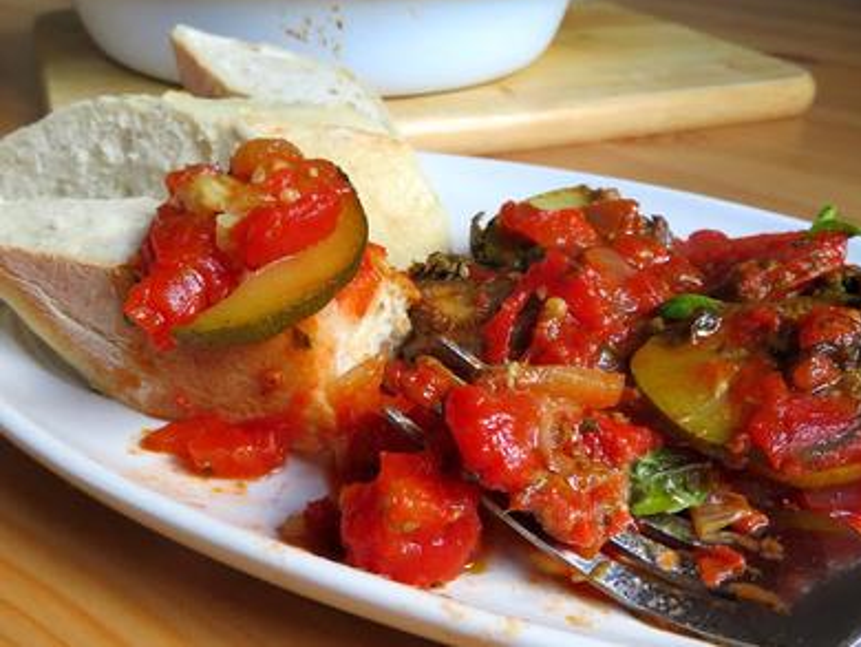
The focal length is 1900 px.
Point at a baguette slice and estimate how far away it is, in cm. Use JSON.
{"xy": [268, 73], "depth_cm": 64.0}
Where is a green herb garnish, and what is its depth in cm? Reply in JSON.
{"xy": [667, 484], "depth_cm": 44.6}
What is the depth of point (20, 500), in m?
0.46
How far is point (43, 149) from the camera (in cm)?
56.3
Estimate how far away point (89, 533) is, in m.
0.44
